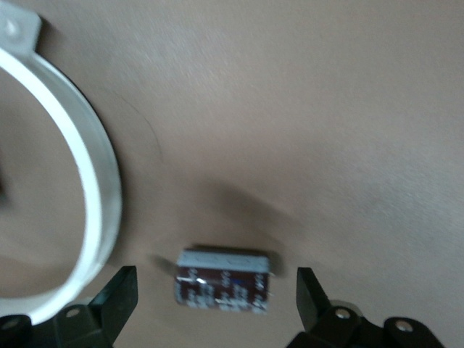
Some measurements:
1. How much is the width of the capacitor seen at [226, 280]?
2.9 cm
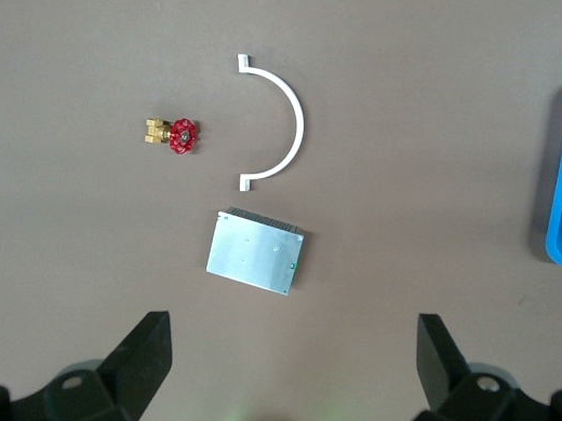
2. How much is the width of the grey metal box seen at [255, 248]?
13.0 cm
